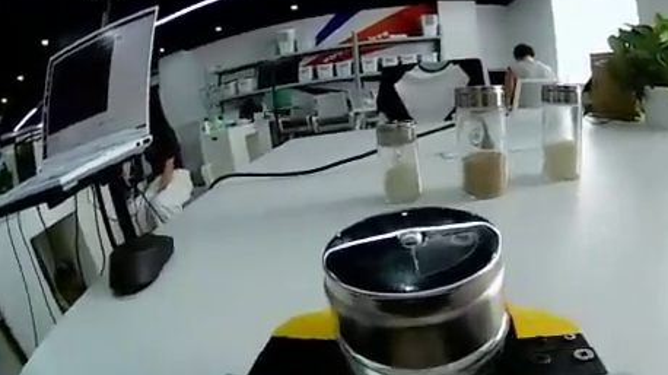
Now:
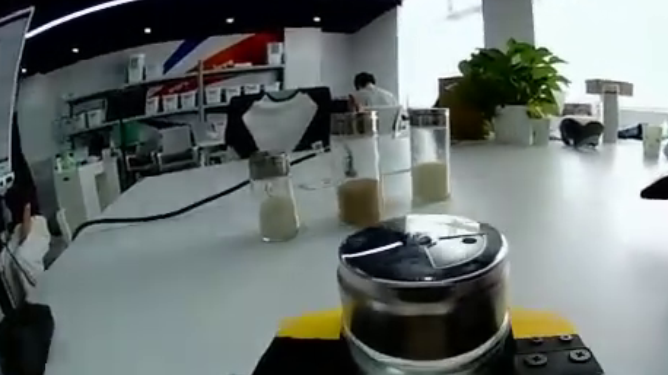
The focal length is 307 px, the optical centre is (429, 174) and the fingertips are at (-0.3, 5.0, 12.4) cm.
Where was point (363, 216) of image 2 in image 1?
[483, 189]
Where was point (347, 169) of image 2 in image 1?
[477, 142]
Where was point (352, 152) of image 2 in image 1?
[486, 125]
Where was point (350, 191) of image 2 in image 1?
[472, 164]
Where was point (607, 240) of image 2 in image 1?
out of view
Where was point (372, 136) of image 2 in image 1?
[497, 110]
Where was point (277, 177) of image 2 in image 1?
[404, 145]
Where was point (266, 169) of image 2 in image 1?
[392, 137]
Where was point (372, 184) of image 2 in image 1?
[496, 158]
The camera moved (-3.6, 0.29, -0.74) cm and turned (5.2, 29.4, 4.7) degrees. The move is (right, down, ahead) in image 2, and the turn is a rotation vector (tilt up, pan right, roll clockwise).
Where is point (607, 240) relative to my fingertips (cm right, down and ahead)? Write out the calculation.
In image 1: out of view, so can't triangulate
Estimated depth ≈ 25.6 cm
Right of the camera ≈ 17.2 cm
Down from the camera ≈ 6.3 cm
Offset = (right, down, depth) - fingertips = (17.2, 6.3, 25.6) - (-0.3, 5.0, 12.4) = (17.5, 1.3, 13.2) cm
Would the fingertips close on that exact spot? no
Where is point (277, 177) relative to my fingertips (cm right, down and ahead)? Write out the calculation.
In image 1: (404, 145)
Lens distortion: too large to triangulate
Estimated depth ≈ 27.6 cm
Right of the camera ≈ -14.9 cm
Down from the camera ≈ 0.3 cm
Offset = (right, down, depth) - fingertips = (-14.9, 0.3, 27.6) - (-0.3, 5.0, 12.4) = (-14.6, -4.7, 15.2) cm
Would the fingertips close on that exact spot? no
